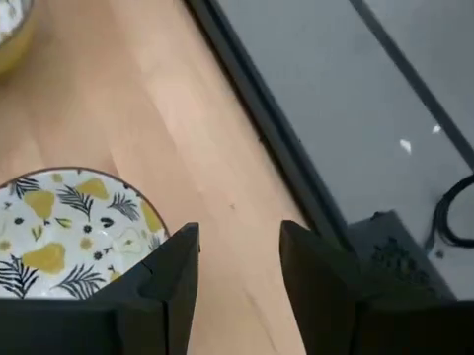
* **the bowl at pixel (64, 227) distance from fingertips:** 12.2 centimetres
